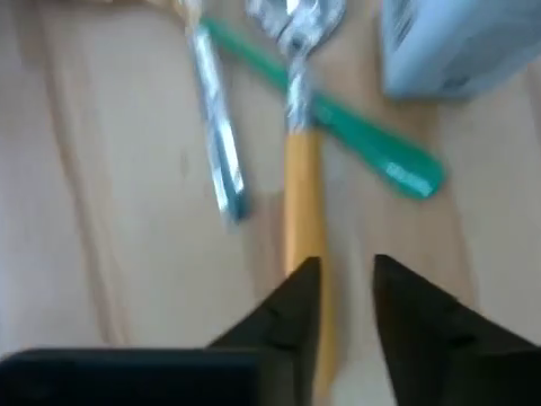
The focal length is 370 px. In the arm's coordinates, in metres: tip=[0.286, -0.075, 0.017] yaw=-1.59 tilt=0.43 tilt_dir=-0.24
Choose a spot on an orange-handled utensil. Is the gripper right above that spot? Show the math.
Orange-handled utensil: pixel (302, 193)
Going straight down, the gripper lands at: (332, 262)
Gap right in the picture: about -0.011 m
Gap up in the picture: about 0.026 m
Picture right, in the arm's axes = (cos(yaw), sin(yaw)) = (cos(-1.59), sin(-1.59)) = (-0.019, -1.000)
Picture up, in the arm's axes = (-sin(yaw), cos(yaw)) = (1.000, -0.019)
Move = gap right * picture right + gap up * picture up = -0.011 * (-0.019, -1.000) + 0.026 * (1.000, -0.019) = (0.026, 0.011) m
Goal = tip + move = (0.286, -0.075) + (0.026, 0.011) = (0.312, -0.064) m
Distance to move = sqrt(0.026^2 + 0.011^2) = 0.028 m
Lined up (within 0.02 m)? 0.028 >= 0.02, so no
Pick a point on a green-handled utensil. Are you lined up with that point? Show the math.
Green-handled utensil: pixel (384, 164)
Going straight down, the gripper lands at: (332, 262)
Gap right in the picture: about 0.020 m
Gap up in the picture: about 0.037 m
Picture right, in the arm's axes = (cos(yaw), sin(yaw)) = (cos(-1.59), sin(-1.59)) = (-0.019, -1.000)
Picture up, in the arm's axes = (-sin(yaw), cos(yaw)) = (1.000, -0.019)
Move = gap right * picture right + gap up * picture up = 0.020 * (-0.019, -1.000) + 0.037 * (1.000, -0.019) = (0.037, -0.021) m
Goal = tip + move = (0.286, -0.075) + (0.037, -0.021) = (0.323, -0.096) m
Distance to move = sqrt(0.037^2 + (-0.021)^2) = 0.043 m
Lined up (within 0.02 m)? 0.043 >= 0.02, so no
